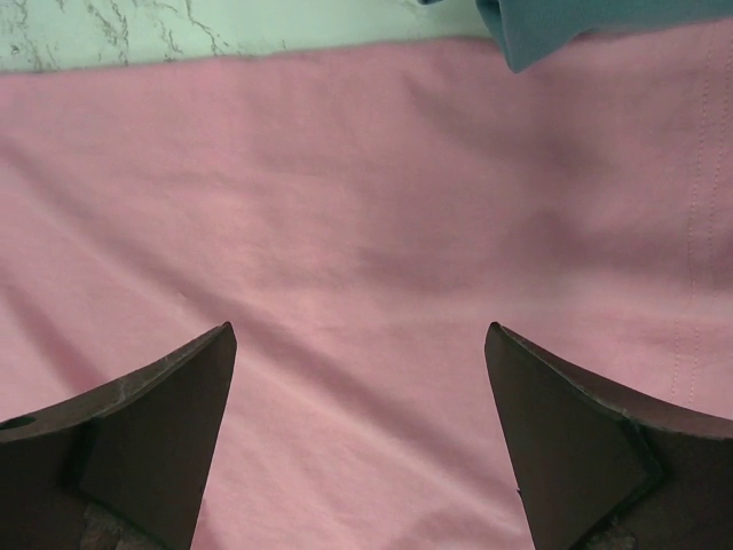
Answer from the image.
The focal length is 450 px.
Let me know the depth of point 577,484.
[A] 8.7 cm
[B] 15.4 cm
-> A
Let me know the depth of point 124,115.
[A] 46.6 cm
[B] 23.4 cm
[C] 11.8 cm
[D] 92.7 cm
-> B
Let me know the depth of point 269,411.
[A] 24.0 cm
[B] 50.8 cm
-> A
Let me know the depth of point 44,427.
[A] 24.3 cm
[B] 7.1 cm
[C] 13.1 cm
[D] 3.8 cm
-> B
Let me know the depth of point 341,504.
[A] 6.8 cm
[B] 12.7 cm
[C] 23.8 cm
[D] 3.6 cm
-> C
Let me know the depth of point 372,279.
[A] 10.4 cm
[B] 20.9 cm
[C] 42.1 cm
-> B
